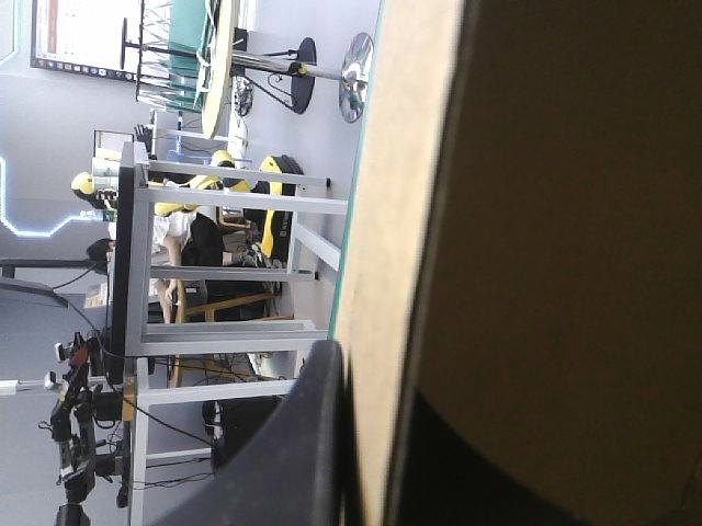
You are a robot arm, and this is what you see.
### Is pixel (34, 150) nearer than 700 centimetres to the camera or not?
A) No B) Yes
B) Yes

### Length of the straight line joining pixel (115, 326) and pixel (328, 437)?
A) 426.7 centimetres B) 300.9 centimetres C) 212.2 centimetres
C) 212.2 centimetres

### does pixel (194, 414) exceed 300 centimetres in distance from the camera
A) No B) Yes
B) Yes

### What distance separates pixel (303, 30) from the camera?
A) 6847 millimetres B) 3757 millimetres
B) 3757 millimetres

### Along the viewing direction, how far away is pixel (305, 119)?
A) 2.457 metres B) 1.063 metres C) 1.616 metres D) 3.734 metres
D) 3.734 metres

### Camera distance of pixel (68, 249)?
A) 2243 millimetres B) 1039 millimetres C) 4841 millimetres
C) 4841 millimetres

